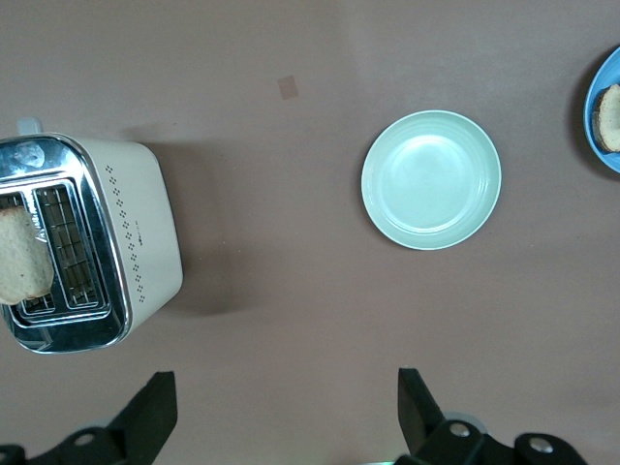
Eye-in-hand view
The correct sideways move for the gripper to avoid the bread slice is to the right.
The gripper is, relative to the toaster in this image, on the right.
